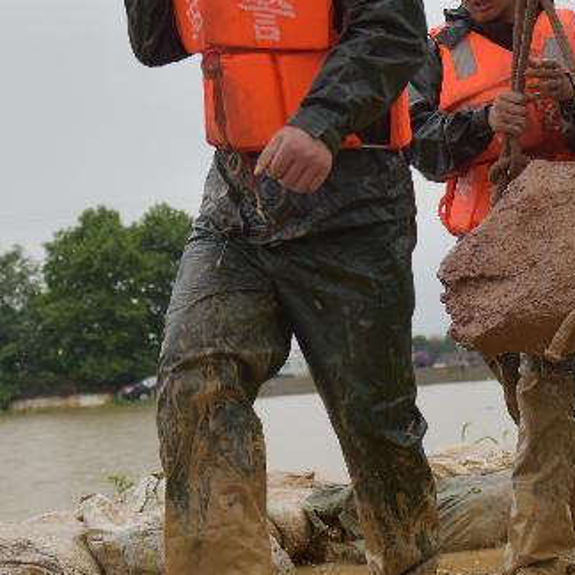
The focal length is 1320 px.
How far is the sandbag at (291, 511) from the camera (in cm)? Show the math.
Opposite edges: (288, 470), (297, 563)
Physical size ≈ 33.8 cm
Size in pixels = √((297 - 288)² + (563 - 470)²) = 93 px
Depth = focal length × physical size / size in pixels = 1320 × 33.8 / 93 = 479.7 cm
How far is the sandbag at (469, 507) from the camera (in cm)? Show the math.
Opposite edges: (474, 474), (474, 550)
Physical size ≈ 29.0 cm
Size in pixels = 550 - 474 = 76 px
Depth = focal length × physical size / size in pixels = 1320 × 29.0 / 76 = 503.7 cm
